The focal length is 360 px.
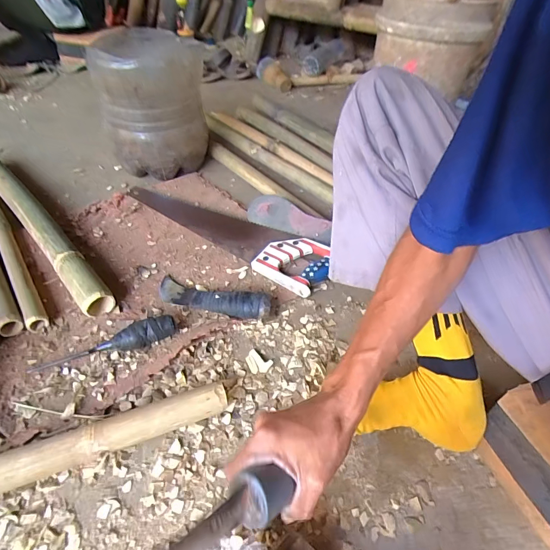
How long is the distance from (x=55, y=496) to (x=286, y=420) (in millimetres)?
293

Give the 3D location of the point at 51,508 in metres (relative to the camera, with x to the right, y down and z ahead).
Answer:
(-0.242, 0.254, 0.391)

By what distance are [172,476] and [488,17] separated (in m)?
1.124

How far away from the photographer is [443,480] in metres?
0.439

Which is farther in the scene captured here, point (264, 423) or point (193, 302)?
point (193, 302)

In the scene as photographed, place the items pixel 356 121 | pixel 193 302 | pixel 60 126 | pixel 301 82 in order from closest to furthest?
1. pixel 356 121
2. pixel 193 302
3. pixel 60 126
4. pixel 301 82

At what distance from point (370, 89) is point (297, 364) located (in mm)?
374

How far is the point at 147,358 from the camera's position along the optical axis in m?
0.526

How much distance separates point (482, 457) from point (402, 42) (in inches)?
35.50

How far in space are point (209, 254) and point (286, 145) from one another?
0.444 meters

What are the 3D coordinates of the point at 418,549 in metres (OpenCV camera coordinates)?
(0.155, 0.296, 0.389)

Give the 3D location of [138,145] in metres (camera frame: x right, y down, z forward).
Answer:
(-0.307, -0.290, 0.811)

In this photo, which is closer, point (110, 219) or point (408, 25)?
point (110, 219)

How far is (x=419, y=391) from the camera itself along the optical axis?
1.434 ft

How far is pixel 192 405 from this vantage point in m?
0.445

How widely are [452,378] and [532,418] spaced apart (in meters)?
0.084

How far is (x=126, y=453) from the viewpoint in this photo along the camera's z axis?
0.437 metres

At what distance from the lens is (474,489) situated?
17.08 inches

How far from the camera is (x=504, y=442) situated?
0.425m

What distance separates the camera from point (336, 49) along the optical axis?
4.489 feet

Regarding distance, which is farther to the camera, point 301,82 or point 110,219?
point 301,82

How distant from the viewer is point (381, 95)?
1.284 feet

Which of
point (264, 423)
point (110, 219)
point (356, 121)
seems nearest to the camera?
point (264, 423)
